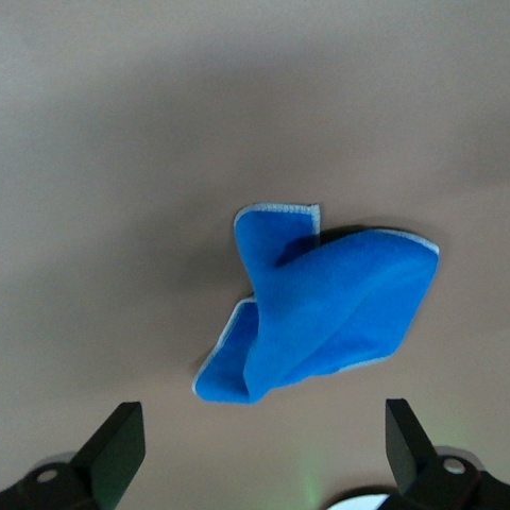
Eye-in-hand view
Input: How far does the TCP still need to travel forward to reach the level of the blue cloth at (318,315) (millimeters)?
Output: about 132 millimeters
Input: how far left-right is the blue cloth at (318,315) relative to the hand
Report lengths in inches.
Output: right by 1.2 inches
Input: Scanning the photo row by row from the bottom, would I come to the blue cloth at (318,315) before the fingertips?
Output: no
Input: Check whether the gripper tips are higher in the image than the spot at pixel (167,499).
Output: yes
